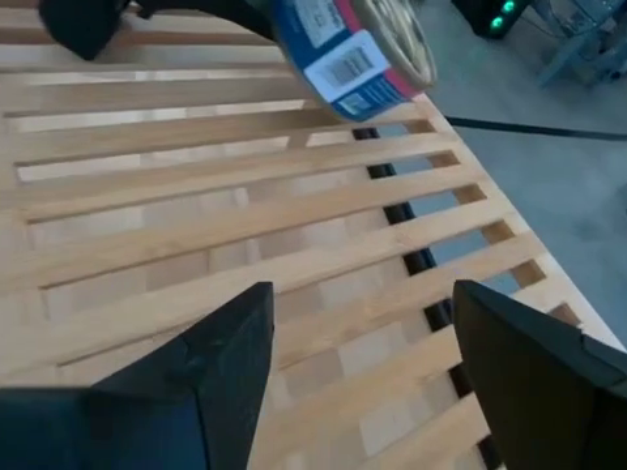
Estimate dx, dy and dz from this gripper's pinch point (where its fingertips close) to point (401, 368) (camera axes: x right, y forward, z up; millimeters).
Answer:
(24, 65, -37)

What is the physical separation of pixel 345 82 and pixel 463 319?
135mm

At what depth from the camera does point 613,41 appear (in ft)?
9.771

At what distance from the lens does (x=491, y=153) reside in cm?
218.8

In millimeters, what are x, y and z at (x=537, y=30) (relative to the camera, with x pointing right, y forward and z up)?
(1865, 3478, 1700)

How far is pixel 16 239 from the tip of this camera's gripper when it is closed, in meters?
0.120

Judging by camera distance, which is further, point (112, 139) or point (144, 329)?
point (112, 139)

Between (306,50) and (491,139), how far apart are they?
7.642ft

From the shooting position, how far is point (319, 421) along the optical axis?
0.152 m

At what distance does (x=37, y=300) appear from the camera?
13.8 centimetres

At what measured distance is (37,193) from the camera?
15.6 cm

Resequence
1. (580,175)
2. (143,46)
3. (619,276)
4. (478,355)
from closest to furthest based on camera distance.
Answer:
(478,355), (143,46), (619,276), (580,175)

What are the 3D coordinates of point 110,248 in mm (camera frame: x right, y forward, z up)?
(-74, 155, -5)

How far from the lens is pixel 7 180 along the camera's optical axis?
155mm

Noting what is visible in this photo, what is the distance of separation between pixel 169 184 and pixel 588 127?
3.251m

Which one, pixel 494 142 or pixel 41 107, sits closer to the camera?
pixel 41 107

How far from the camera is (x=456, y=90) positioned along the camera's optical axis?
2.430 metres

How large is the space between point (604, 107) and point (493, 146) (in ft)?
4.748

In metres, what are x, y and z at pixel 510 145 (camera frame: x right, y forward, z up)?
(1.076, 2.300, 0.489)

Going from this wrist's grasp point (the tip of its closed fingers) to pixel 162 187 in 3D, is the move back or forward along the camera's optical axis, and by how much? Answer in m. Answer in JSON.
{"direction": "forward", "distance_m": 0.068}

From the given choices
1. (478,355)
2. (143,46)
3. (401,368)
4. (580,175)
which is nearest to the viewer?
(478,355)

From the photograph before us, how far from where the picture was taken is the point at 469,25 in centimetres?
305.1

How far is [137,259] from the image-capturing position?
158 millimetres

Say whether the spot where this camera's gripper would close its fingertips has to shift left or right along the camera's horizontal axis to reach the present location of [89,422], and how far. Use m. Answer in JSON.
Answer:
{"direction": "left", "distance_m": 0.031}

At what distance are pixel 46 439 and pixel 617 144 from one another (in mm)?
3444

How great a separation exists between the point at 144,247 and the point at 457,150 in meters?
0.195

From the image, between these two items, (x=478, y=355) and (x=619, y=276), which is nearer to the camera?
(x=478, y=355)
